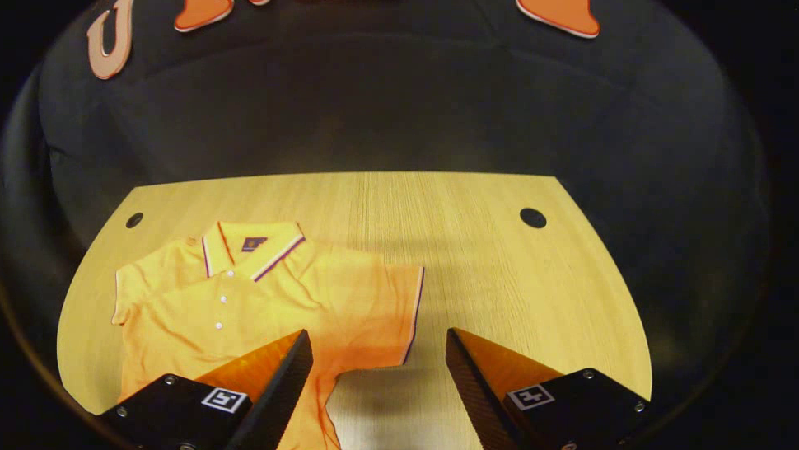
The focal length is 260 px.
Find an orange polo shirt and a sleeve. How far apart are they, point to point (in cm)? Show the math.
Orange polo shirt: pixel (238, 285), depth ≈ 30.7 cm
Sleeve: pixel (374, 291), depth ≈ 31.0 cm
Offset across the image ≈ 18.0 cm
Depth offset = 31.0 - 30.7 = 0.3 cm
Distance = √(offset across the image² + depth offset²) = √(18.0² + 0.3²) = 18.0 cm
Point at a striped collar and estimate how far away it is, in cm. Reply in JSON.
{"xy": [245, 246], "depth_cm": 37.0}
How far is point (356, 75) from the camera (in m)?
0.334
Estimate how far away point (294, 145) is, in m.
0.449
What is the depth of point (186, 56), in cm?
26.9
